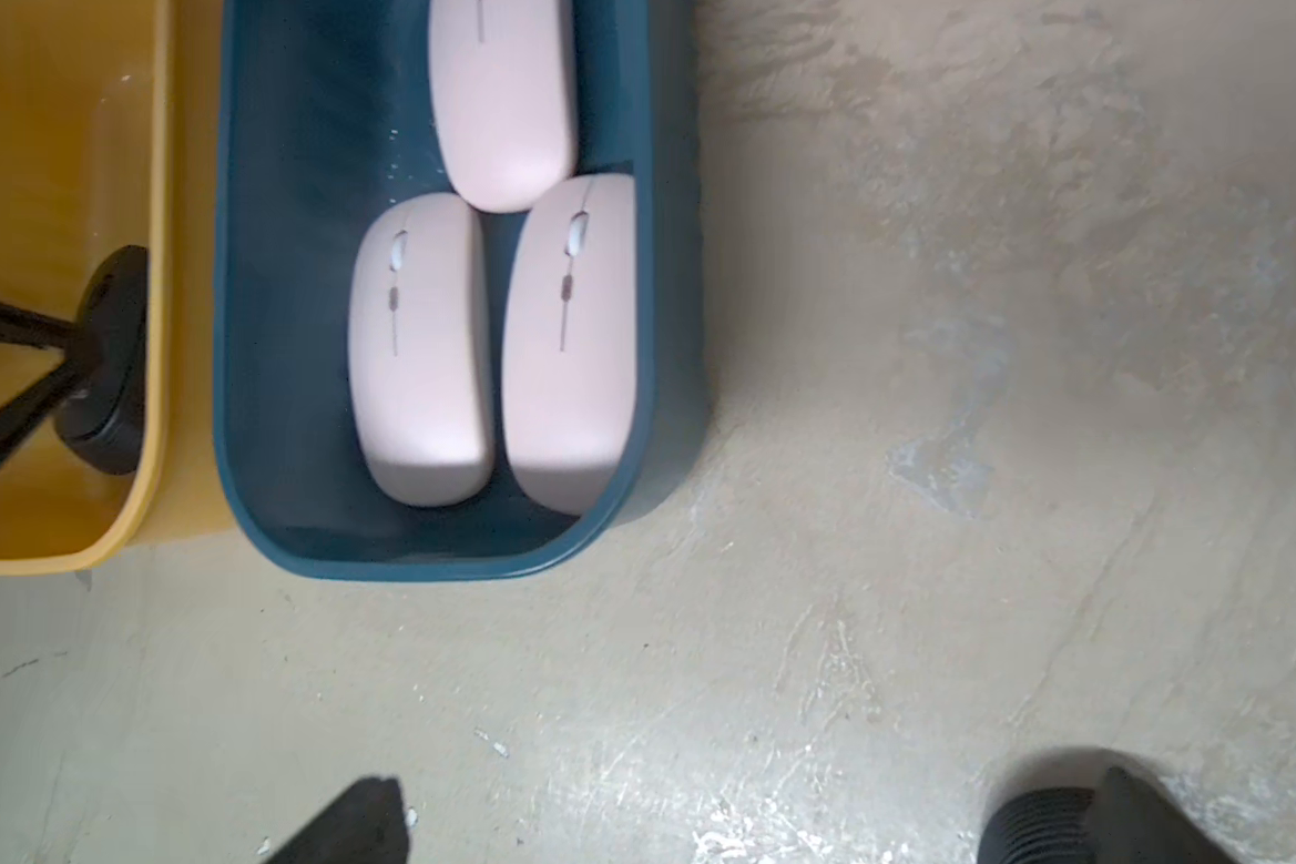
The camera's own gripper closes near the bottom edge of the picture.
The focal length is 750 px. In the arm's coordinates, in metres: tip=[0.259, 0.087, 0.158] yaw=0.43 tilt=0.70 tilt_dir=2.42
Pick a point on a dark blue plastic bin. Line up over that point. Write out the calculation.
Dark blue plastic bin: pixel (269, 101)
Going straight down, the gripper lands at: (901, 674)
Error right in the image ≈ -0.214 m
Error up in the image ≈ 0.182 m
Image right, in the arm's axes = (cos(yaw), sin(yaw)) = (cos(0.43), sin(0.43)) = (0.909, 0.417)
Image up, in the arm's axes = (-sin(yaw), cos(yaw)) = (-0.417, 0.909)
Move = error right · image right + error up · image up = -0.214 · (0.909, 0.417) + 0.182 · (-0.417, 0.909) = (-0.270, 0.076) m
Target = tip + move = (0.259, 0.087) + (-0.270, 0.076) = (-0.011, 0.163) m
Distance to move = √((-0.270)² + 0.076²) = 0.280 m
Lined up before moving (within 0.02 m)? 0.280 ≥ 0.02, so no
